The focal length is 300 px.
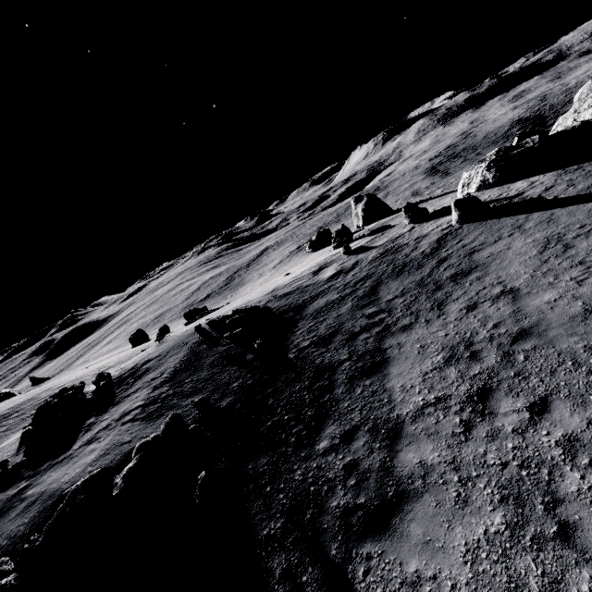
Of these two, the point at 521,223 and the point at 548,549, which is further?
the point at 521,223

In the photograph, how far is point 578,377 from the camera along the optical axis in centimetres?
616

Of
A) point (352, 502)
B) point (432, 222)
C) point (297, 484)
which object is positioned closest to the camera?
point (352, 502)

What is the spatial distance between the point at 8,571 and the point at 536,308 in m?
15.2

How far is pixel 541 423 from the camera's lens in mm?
5770

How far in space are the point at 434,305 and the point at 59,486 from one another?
13850 mm

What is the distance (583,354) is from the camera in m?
6.53

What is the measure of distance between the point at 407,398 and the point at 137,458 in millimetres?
7765

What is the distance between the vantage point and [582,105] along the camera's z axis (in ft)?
76.0

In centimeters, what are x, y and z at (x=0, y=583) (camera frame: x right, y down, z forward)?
(-689, 670, 690)

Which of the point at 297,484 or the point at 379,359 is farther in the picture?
the point at 379,359

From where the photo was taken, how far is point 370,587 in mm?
4887

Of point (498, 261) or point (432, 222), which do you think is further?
point (432, 222)

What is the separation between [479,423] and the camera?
6336 mm

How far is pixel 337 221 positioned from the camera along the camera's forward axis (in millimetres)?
63812

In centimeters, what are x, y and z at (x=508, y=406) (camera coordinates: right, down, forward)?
(455, 237, 635)

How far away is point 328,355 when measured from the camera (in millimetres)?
10695

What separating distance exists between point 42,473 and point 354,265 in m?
16.9

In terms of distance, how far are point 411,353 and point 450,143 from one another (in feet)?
288

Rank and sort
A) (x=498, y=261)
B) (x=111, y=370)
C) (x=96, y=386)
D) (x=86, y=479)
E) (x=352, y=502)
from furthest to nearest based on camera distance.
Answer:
1. (x=111, y=370)
2. (x=96, y=386)
3. (x=498, y=261)
4. (x=86, y=479)
5. (x=352, y=502)

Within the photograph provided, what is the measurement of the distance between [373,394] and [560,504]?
4224 millimetres

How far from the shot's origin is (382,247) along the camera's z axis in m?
18.6

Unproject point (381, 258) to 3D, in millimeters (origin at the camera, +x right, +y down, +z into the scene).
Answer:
(4860, -2128, 16812)
